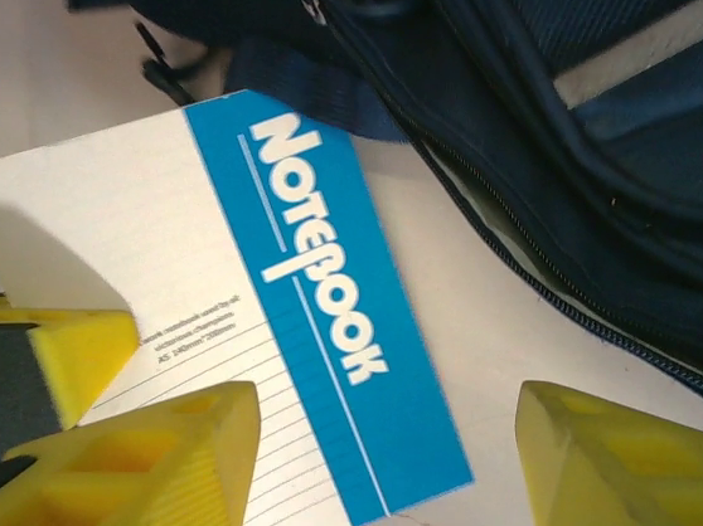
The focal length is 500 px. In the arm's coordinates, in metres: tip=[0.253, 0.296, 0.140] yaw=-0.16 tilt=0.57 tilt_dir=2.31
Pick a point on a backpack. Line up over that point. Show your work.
Backpack: at (583, 79)
Where the gripper would land: (523, 278)
Gap right in the image ≈ 0.026 m
Gap up in the image ≈ 0.068 m
Image right, in the arm's axes = (cos(yaw), sin(yaw)) = (cos(-0.16), sin(-0.16)) = (0.987, -0.159)
Image up, in the arm's axes = (-sin(yaw), cos(yaw)) = (0.159, 0.987)
Move = gap right × image right + gap up × image up = 0.026 × (0.987, -0.159) + 0.068 × (0.159, 0.987) = (0.036, 0.063) m
Goal = tip + move = (0.253, 0.296) + (0.036, 0.063) = (0.289, 0.359) m
Distance to move = √(0.036² + 0.063²) = 0.073 m
Lined up before moving (within 0.02 m)? 0.073 ≥ 0.02, so no
